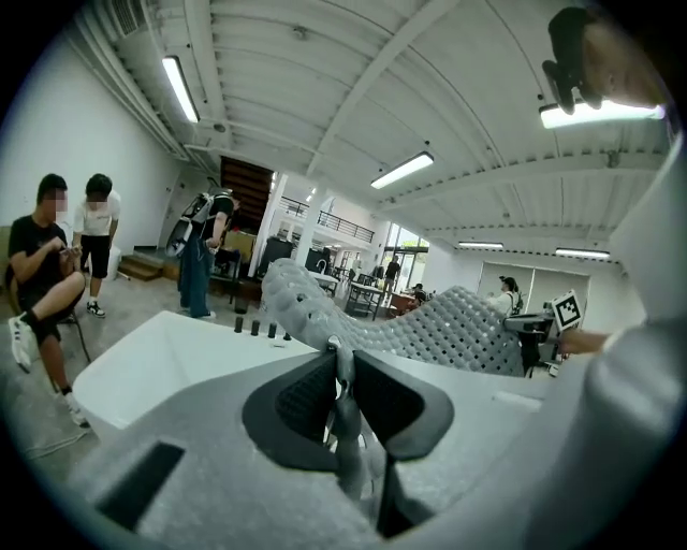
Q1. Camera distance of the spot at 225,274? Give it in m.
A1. 2.68 m.

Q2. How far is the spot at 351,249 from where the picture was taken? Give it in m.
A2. 4.59 m.

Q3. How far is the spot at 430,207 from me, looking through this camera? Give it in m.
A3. 3.32 m.

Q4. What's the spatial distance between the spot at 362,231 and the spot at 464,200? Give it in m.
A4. 2.70 m.

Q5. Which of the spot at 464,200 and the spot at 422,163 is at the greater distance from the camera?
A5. The spot at 464,200.

